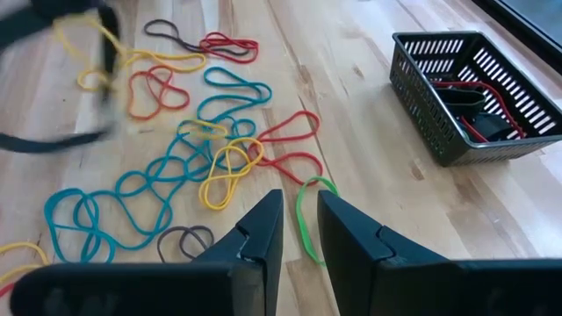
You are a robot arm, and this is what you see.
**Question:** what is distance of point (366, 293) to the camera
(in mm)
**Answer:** Close to 67 mm.

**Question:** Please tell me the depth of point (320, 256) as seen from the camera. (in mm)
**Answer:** 214 mm from the camera.

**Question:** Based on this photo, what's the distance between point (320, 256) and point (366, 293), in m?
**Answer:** 0.154 m

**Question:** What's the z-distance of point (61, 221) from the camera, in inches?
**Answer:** Estimated at 8.4 in.

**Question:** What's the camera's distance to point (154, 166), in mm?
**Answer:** Its depth is about 248 mm.

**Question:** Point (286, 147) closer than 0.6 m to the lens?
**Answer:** Yes

